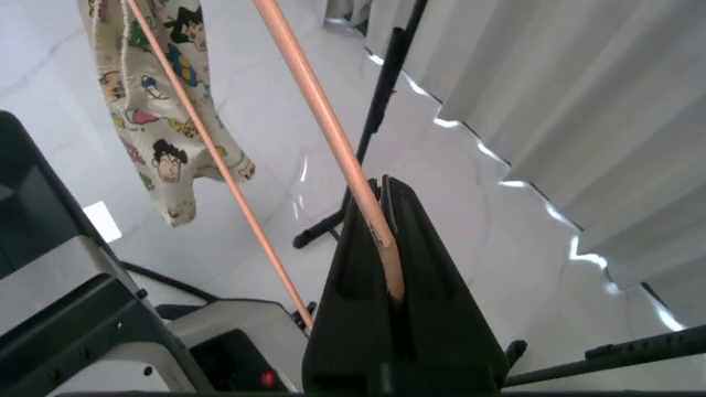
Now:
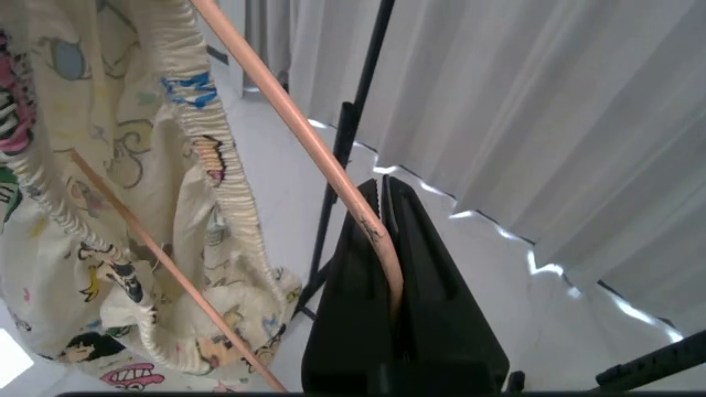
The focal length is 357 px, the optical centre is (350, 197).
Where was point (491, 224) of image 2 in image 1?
[541, 200]
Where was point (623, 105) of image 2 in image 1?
out of view
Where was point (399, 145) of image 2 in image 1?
[466, 100]
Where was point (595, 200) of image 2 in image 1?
[662, 195]
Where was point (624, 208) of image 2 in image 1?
[695, 211]
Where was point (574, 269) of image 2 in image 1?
[618, 265]
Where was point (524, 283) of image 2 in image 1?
[559, 266]
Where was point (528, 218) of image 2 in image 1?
[581, 204]
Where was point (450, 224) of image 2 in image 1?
[498, 190]
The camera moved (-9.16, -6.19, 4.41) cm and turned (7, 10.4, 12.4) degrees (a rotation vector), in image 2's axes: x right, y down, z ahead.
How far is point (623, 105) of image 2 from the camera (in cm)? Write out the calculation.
Same point in image 1: out of view, so can't triangulate
Depth by eye ≈ 106.4 cm
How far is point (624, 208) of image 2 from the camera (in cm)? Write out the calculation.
Same point in image 1: (695, 211)
Lens distortion: too large to triangulate
Depth by eye ≈ 120.3 cm
